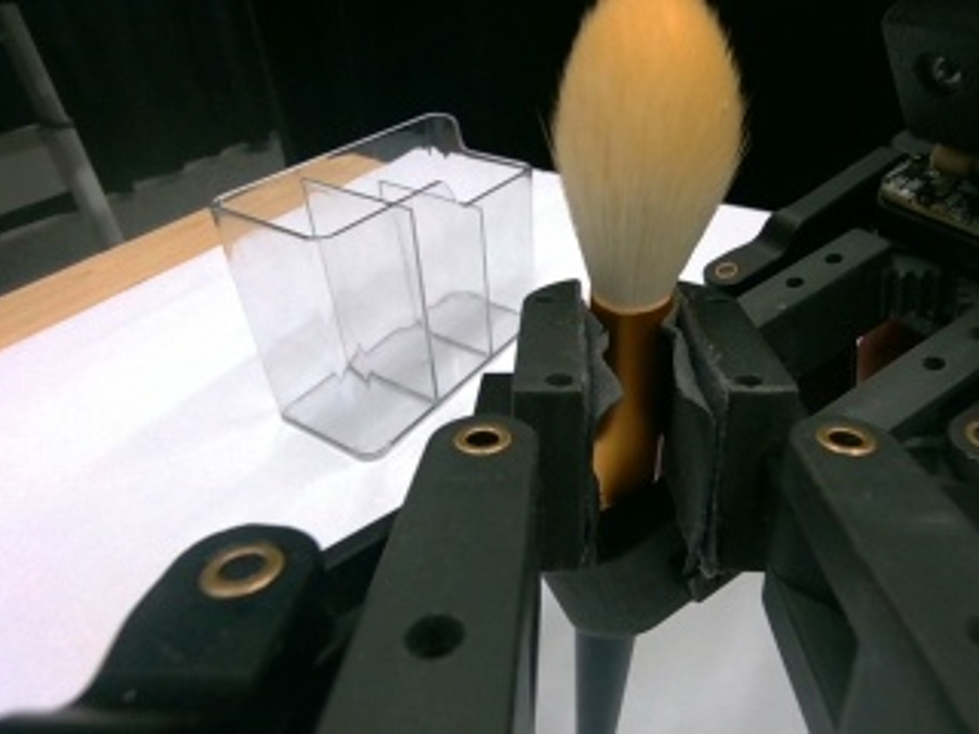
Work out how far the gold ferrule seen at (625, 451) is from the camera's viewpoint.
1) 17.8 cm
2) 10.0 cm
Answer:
2) 10.0 cm
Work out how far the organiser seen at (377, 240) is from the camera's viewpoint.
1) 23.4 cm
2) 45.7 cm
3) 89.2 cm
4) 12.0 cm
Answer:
1) 23.4 cm
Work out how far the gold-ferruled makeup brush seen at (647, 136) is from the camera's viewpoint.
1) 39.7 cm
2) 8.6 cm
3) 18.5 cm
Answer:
2) 8.6 cm
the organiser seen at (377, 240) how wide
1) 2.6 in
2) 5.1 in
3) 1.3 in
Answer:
2) 5.1 in
